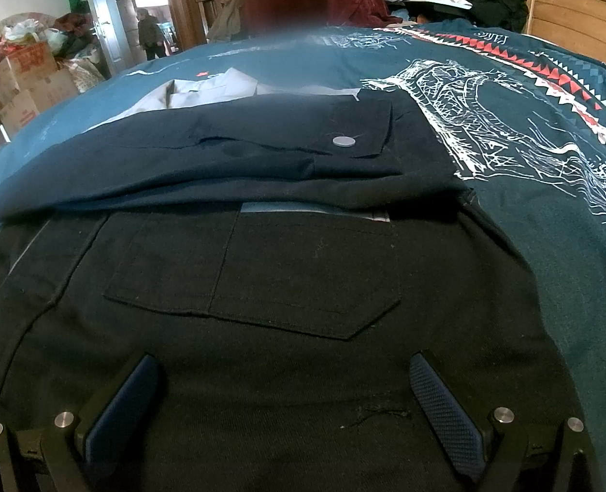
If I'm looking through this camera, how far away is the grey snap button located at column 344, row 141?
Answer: The grey snap button located at column 344, row 141 sits about 17.9 centimetres away.
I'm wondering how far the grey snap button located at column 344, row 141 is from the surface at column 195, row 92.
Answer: My estimate is 23.4 centimetres.
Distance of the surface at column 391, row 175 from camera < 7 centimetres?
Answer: No
